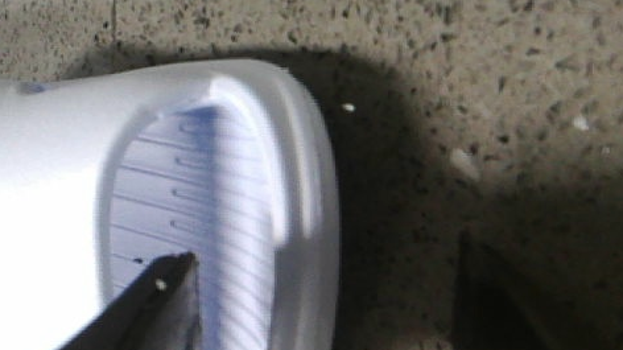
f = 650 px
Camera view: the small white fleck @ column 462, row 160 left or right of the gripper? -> Right, no doubt.
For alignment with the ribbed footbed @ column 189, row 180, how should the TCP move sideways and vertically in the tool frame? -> The offset is 3.1 cm to the left and 0.6 cm up.
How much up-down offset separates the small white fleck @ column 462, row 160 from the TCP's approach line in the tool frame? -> 1.8 cm up in the tool frame.
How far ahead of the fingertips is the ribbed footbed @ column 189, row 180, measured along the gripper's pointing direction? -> Estimated 3.7 cm.
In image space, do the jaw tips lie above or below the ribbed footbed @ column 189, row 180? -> The jaw tips appear below the ribbed footbed @ column 189, row 180 in the picture.
